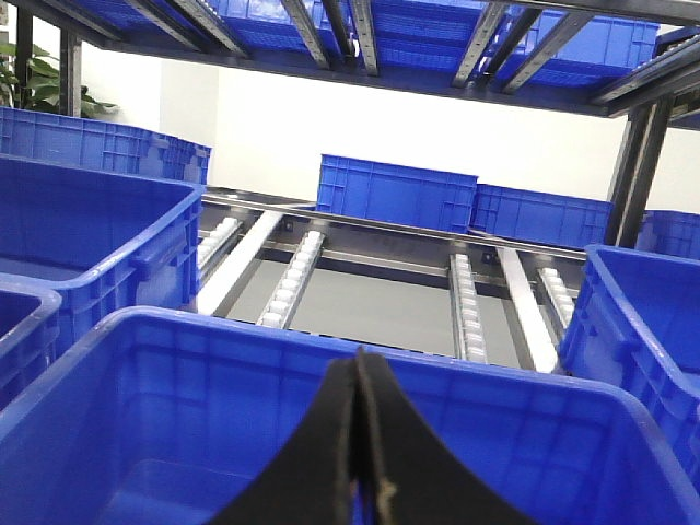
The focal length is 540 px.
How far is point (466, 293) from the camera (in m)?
0.948
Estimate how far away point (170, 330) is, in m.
0.454
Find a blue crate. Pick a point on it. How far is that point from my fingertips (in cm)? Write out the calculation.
Where the fingertips would meet: pixel (360, 398), depth ≈ 11.7 cm
Blue crate: pixel (395, 194), depth ≈ 149.7 cm
Ahead = object depth − fingertip depth = 149.7 − 11.7 = 138.0 cm
Right of the fingertips ≈ 13.3 cm
Down from the fingertips ≈ -18.8 cm
Distance = √(ahead² + right² + down²) = √(138.0² + 13.3² + (-18.8)²) = 139.9 cm
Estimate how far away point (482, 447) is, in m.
0.463
